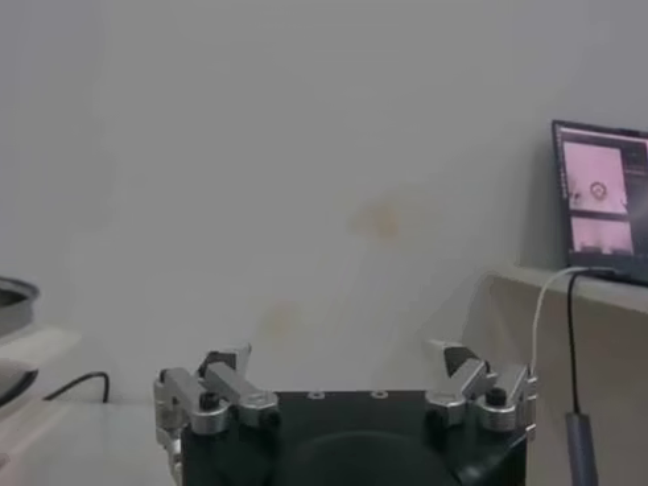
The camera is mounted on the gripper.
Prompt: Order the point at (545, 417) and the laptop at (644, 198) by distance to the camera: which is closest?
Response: The point at (545, 417)

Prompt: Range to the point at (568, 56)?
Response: 73 cm

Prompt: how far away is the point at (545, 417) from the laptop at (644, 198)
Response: 39 cm

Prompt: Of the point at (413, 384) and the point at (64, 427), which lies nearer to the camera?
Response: The point at (64, 427)

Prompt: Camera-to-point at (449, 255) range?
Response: 71 cm

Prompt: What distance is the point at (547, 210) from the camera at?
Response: 73 cm

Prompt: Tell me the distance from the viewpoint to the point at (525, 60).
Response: 72 cm

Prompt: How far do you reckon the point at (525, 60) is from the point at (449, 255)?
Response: 35 cm

